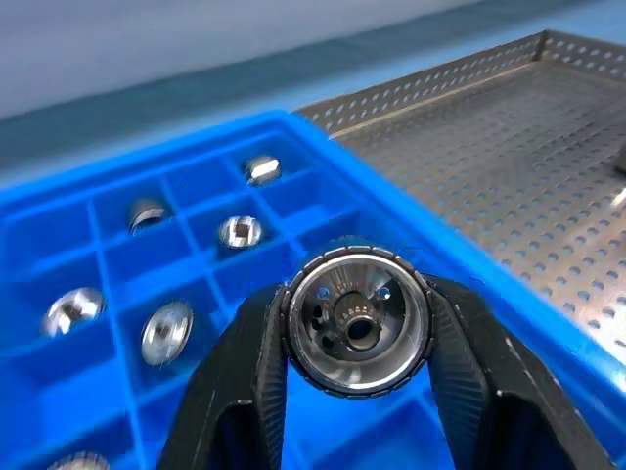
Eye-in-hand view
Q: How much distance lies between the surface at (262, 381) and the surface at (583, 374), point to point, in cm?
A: 12.7 cm
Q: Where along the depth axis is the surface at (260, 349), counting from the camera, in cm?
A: 7.4 cm
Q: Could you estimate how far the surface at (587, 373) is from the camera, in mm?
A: 135 mm
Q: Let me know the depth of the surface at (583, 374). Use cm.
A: 13.6 cm
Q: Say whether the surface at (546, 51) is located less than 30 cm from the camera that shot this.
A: No
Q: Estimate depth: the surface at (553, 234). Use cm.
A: 26.2 cm
